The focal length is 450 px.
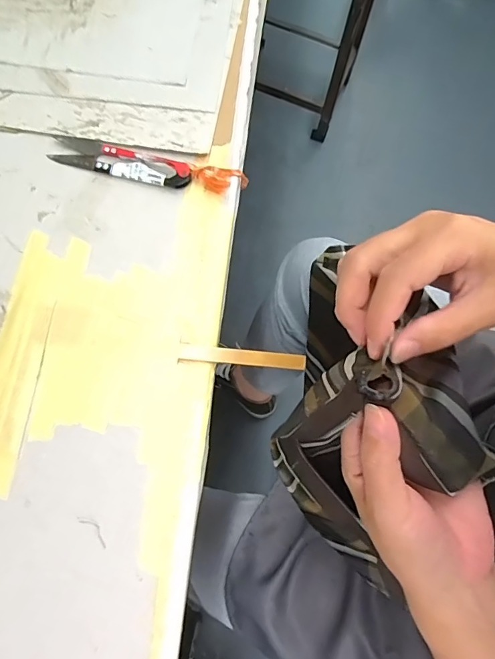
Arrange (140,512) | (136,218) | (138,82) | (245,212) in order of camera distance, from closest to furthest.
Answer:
(140,512) < (136,218) < (138,82) < (245,212)

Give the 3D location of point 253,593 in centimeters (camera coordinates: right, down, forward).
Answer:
(0.6, 25.0, 42.4)

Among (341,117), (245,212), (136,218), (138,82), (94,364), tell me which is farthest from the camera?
(341,117)

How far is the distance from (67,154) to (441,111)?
139.2cm

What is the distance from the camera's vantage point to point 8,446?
0.259 m

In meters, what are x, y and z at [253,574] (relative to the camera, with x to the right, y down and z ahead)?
(0.006, 0.237, 0.434)

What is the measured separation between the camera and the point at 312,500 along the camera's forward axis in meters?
0.357

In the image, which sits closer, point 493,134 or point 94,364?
point 94,364

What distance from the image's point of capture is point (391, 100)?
1.376 metres

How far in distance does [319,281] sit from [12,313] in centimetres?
23.5

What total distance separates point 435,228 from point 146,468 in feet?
0.680

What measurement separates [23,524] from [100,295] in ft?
0.462

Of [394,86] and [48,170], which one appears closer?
[48,170]

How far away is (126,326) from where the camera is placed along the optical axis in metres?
0.288

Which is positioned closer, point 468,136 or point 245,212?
point 245,212

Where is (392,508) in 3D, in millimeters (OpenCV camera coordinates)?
(74, 92, 230)

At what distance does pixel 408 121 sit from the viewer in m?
1.377

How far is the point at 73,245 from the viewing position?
0.305 metres

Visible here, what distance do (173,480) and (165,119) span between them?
264 mm

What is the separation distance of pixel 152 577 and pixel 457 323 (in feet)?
0.683

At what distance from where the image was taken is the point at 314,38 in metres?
1.249

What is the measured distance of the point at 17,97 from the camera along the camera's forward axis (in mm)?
345

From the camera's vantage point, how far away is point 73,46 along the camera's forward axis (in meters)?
0.366
